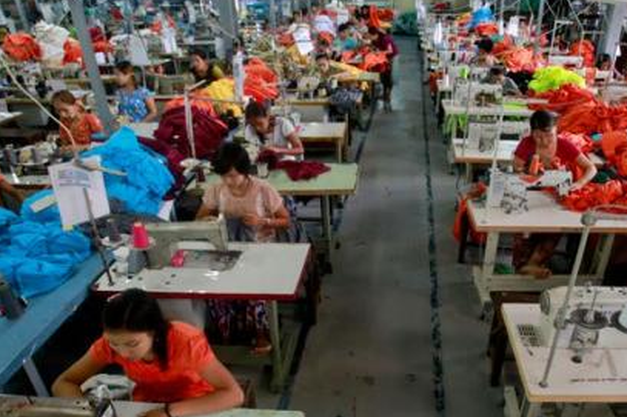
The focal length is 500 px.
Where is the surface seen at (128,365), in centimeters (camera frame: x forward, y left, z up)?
(220, 77, -68)

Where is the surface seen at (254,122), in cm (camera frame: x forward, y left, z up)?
(479, 50, 78)

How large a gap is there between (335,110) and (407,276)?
3.67m

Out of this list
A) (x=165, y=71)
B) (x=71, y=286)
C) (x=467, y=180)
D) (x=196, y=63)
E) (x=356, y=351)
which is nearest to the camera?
(x=71, y=286)

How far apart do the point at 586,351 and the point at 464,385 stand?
3.92 ft

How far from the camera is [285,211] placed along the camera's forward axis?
143 inches

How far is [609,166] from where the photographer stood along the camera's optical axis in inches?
164

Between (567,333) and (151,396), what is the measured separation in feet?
6.31

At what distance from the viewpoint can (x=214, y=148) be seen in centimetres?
533

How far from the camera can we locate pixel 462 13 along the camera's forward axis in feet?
56.9

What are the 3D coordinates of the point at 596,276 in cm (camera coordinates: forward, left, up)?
(379, -236, -56)

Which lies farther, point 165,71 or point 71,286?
point 165,71

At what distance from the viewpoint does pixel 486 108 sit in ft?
20.3

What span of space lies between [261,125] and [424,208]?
2.09m

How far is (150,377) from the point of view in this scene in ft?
7.18

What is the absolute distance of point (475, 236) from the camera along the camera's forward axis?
4.48 metres

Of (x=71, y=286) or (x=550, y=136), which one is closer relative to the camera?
(x=71, y=286)

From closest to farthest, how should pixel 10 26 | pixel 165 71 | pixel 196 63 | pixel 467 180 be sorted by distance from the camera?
pixel 467 180
pixel 196 63
pixel 165 71
pixel 10 26

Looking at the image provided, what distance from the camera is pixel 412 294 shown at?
4.14 meters

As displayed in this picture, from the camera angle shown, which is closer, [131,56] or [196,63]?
[131,56]

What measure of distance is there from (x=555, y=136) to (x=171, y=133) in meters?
3.63

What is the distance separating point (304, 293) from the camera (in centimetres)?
380

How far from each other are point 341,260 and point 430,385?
1744mm
